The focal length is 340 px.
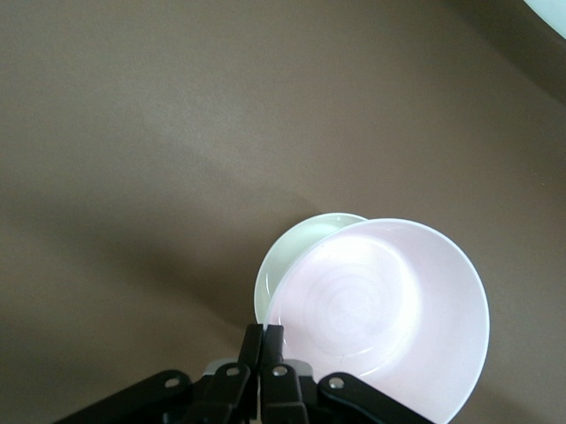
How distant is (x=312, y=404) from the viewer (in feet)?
0.35

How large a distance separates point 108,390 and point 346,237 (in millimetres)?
217

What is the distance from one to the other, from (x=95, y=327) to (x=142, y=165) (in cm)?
12.6

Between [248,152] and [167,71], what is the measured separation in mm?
83

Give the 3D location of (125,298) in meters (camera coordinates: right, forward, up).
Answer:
(-0.121, 0.257, -0.062)

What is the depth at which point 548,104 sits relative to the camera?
328 millimetres

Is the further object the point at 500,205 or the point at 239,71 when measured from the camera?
the point at 500,205

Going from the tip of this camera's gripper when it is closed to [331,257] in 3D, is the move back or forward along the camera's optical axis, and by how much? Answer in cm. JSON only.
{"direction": "forward", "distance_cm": 3.3}

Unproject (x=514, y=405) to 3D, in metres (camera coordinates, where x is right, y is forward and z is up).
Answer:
(0.235, 0.349, -0.195)

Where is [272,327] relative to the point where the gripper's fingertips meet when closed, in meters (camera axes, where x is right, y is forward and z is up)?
(0.004, -0.008, 0.011)

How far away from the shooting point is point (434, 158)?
1.001 ft

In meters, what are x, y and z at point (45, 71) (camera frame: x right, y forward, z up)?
(-0.165, 0.233, 0.099)

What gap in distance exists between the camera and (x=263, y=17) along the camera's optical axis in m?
0.26

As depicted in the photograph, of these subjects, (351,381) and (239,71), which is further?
(239,71)

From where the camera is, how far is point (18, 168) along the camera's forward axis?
234mm

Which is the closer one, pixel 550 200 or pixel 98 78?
pixel 98 78

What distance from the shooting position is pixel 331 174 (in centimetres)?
28.5

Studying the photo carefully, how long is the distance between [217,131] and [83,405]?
23.0cm

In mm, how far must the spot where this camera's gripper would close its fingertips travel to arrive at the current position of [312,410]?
61

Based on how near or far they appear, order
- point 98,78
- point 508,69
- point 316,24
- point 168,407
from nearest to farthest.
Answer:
point 168,407 → point 98,78 → point 316,24 → point 508,69

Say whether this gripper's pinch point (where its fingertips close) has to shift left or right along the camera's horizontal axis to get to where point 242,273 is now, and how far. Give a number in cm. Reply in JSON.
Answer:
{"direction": "left", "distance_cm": 2.4}

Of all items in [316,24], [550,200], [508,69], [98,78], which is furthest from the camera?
[550,200]

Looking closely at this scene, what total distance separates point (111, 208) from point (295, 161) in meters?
0.14

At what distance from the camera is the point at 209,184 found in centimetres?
26.4

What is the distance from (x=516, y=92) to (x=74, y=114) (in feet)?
1.24

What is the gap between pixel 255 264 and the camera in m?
0.28

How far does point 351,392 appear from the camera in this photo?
104 millimetres
